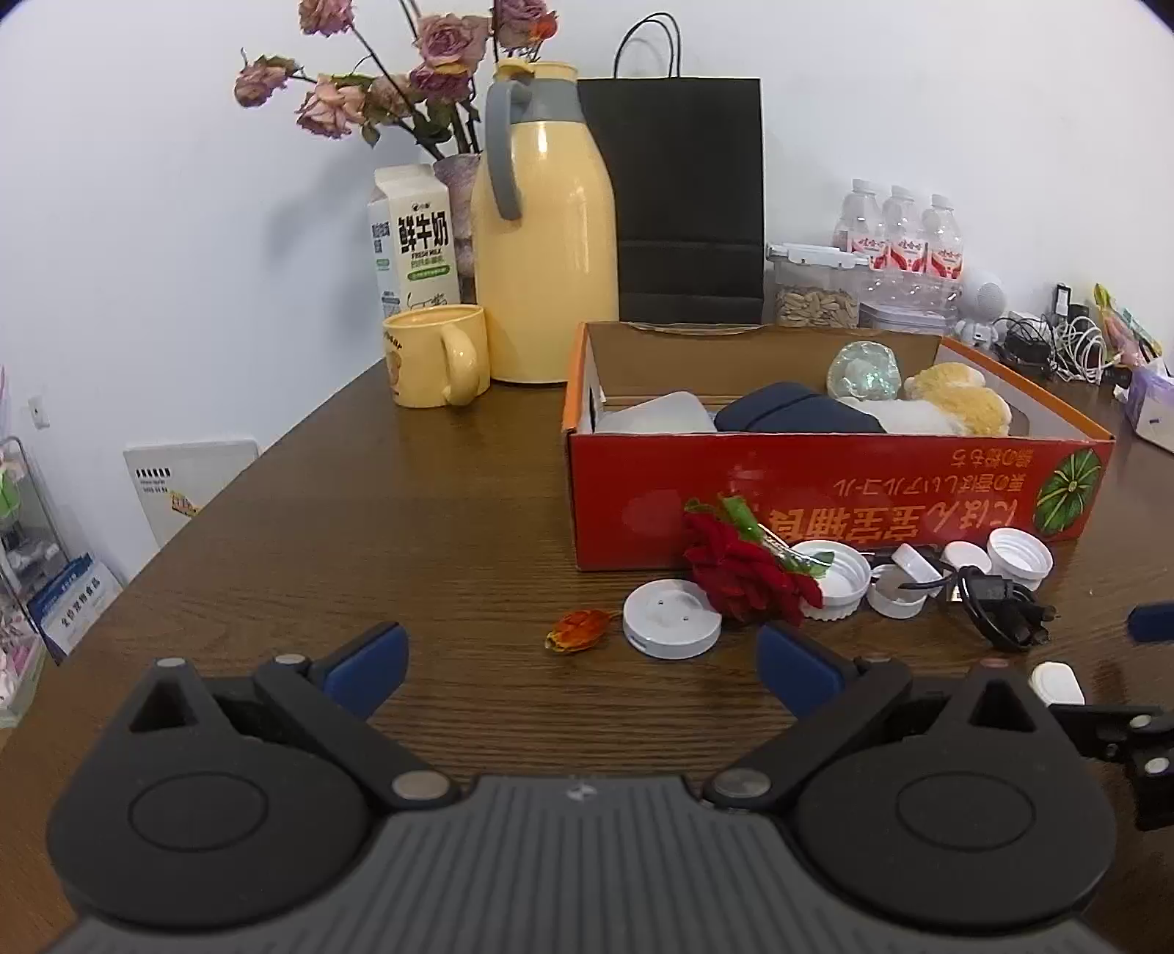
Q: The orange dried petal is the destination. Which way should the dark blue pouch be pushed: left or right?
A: Left
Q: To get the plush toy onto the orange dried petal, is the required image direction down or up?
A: Down
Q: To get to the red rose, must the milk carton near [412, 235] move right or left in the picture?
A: Right
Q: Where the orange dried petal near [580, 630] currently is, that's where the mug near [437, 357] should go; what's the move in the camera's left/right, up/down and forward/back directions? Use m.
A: Right: 0.123 m; down: 0.168 m; back: 0.236 m
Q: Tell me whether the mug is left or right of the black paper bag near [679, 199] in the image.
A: Left
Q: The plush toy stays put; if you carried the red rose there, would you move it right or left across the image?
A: Right
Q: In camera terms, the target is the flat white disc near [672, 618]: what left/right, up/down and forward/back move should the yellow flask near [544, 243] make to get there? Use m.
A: Right: 0.070 m; down: 0.269 m; back: 0.233 m
